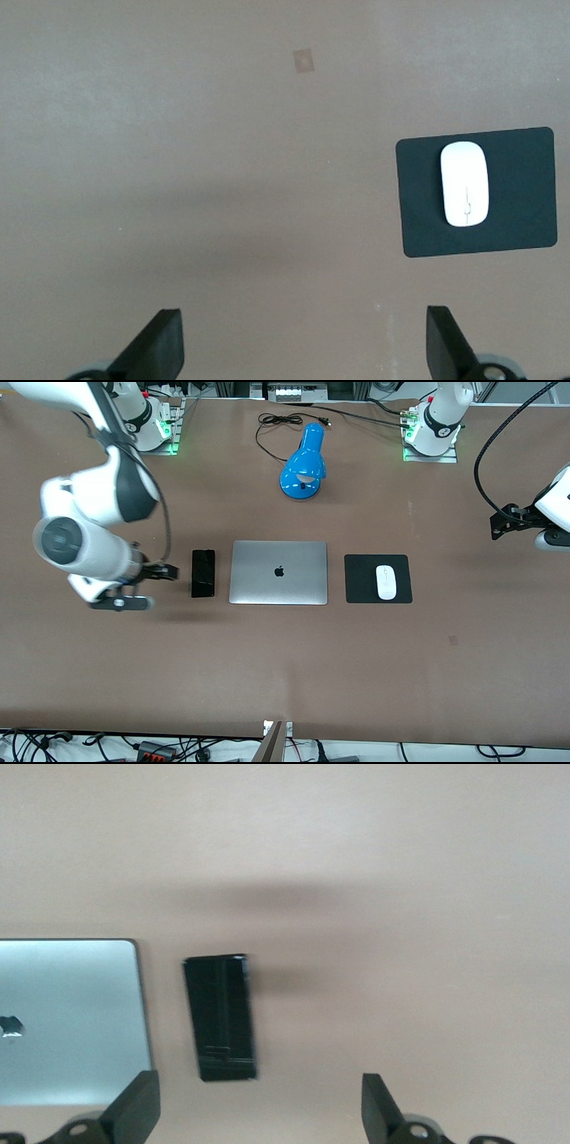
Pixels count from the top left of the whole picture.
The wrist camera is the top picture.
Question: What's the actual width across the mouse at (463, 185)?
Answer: ~5.8 cm

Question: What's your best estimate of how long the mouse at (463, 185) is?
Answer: ~11.3 cm

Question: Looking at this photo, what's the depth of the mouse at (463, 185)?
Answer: ~53.7 cm

